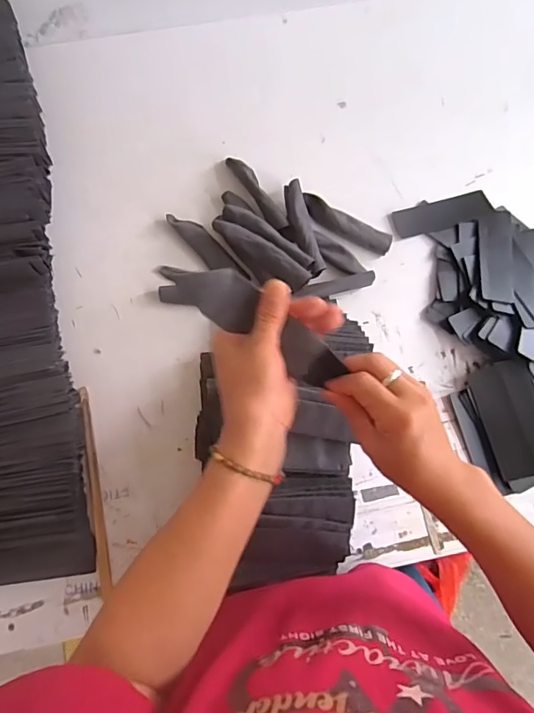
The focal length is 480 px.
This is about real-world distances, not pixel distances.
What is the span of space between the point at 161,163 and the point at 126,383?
1.503 ft

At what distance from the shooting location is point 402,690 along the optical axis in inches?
11.78

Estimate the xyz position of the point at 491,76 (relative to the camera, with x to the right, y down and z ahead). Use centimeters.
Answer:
(37.1, -47.0, 81.2)

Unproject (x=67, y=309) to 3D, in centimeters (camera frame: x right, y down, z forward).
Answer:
(-28.8, -6.9, 65.9)

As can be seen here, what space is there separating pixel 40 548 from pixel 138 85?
743 mm

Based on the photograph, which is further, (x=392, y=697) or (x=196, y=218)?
(x=196, y=218)

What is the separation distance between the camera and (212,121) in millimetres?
827

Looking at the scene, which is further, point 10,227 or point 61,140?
point 61,140

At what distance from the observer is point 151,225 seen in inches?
27.42

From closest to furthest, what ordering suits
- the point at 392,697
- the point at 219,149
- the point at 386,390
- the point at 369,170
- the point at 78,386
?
the point at 392,697
the point at 386,390
the point at 78,386
the point at 369,170
the point at 219,149

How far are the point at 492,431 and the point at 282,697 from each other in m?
0.515

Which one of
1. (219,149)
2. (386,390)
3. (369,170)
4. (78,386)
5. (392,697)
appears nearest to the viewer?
(392,697)

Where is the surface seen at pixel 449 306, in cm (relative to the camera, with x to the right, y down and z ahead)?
(26.2, -7.5, 71.4)

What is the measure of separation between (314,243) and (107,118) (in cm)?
46.4

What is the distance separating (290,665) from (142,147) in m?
0.833

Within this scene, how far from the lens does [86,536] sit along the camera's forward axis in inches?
23.19

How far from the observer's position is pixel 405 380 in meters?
0.383

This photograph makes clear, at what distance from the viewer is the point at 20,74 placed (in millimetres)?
624

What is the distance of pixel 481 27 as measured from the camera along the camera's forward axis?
0.800m

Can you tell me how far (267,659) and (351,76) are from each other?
79.0 centimetres

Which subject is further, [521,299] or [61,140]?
[61,140]

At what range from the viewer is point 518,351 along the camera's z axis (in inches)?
26.59

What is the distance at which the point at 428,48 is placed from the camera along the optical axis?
781 mm
